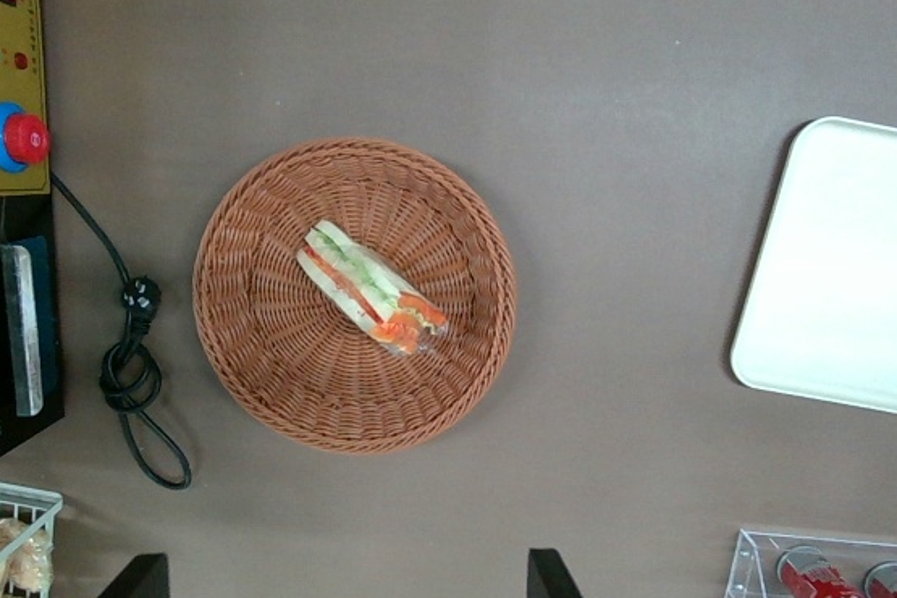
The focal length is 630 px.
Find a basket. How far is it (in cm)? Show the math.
Position in the image: (291, 359)
Edges: (194, 296), (514, 296)
Size in pixels = 514 - 194 = 320 px
True size ~ 29.0 cm
Depth = focal length * true size / size in pixels = 630 * 29.0 / 320 = 57.1 cm
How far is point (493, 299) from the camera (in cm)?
58.2
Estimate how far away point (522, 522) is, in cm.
66.2
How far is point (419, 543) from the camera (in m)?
0.667
